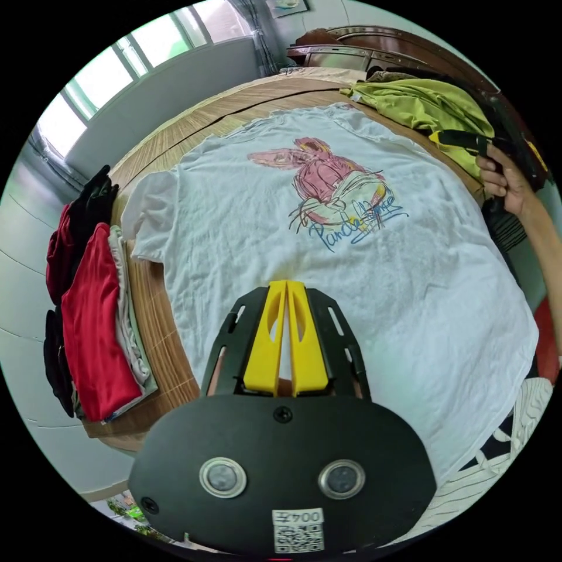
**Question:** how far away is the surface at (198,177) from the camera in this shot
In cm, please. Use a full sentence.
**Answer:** The scene depth at the surface at (198,177) is 32.4cm.

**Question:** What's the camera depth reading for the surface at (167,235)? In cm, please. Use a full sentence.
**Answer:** The camera is separated from the surface at (167,235) by 27.0cm.

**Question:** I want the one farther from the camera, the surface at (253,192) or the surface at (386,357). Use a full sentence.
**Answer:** Of the pair the surface at (253,192) and the surface at (386,357), the one farther out is the surface at (253,192).

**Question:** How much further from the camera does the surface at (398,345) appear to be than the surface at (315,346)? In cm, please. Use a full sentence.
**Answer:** Along the optical axis, the surface at (398,345) is offset behind the surface at (315,346) by 10.1cm.

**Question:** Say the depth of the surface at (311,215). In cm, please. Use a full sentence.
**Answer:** Measured from the camera, the surface at (311,215) is 24.5cm away.

